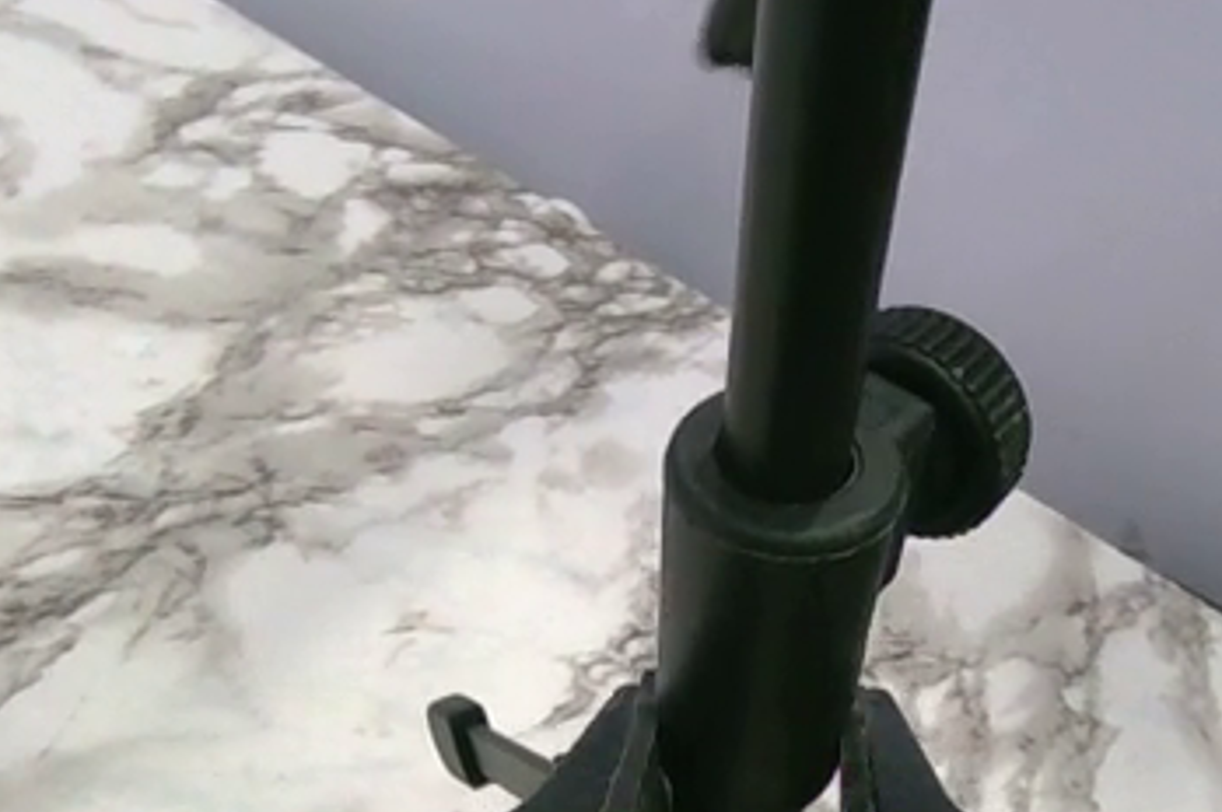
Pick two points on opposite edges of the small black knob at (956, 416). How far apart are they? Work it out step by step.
True span ~ 1.9 cm
Edge pixels: (931, 310), (980, 518)
Apparent span = sqrt((980 - 931)**2 + (518 - 310)**2) = 214 px
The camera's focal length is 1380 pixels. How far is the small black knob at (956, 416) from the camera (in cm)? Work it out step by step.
Distance from the camera = focal length * true span / apparent span = 1380 * 1.9 / 214 = 12.3 cm
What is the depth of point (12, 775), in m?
0.310
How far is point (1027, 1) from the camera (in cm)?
53.9
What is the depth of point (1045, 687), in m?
0.493
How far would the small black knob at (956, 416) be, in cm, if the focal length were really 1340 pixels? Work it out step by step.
Distance from the camera = focal length * true span / apparent span = 1340 * 1.9 / 214 = 11.9 cm
